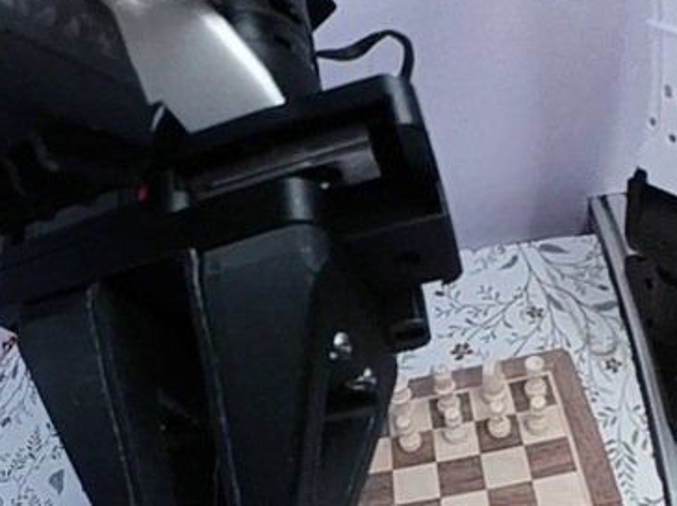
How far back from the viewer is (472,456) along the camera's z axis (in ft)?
1.332

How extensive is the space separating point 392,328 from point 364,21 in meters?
0.500

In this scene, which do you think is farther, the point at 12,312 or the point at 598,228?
the point at 598,228

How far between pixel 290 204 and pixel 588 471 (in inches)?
13.81

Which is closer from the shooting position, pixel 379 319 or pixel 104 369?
pixel 104 369

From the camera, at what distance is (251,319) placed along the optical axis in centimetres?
9.6

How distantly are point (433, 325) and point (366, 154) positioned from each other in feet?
1.543

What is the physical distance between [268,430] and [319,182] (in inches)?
1.70

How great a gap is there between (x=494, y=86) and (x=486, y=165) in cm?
8.6

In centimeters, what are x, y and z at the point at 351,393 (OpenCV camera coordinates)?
(0.3, 2.9, 12.9)

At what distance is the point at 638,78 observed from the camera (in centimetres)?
58.6

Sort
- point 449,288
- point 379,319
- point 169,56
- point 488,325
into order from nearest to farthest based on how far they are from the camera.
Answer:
point 169,56 → point 379,319 → point 488,325 → point 449,288

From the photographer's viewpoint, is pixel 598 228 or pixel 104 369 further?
pixel 598 228

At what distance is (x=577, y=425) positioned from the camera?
1.320 ft

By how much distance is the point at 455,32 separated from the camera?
22.72 inches

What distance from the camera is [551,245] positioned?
60.9 centimetres

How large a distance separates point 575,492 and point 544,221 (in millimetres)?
376

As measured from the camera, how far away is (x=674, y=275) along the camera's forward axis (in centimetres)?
42.2

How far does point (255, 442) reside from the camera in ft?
0.309

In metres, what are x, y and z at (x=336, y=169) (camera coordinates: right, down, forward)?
(0.000, -0.014, 0.108)

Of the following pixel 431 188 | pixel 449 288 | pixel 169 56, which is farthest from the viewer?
pixel 449 288

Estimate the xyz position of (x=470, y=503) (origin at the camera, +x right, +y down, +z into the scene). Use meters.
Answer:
(0.088, 0.156, 0.377)

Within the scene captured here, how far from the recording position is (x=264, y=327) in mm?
96
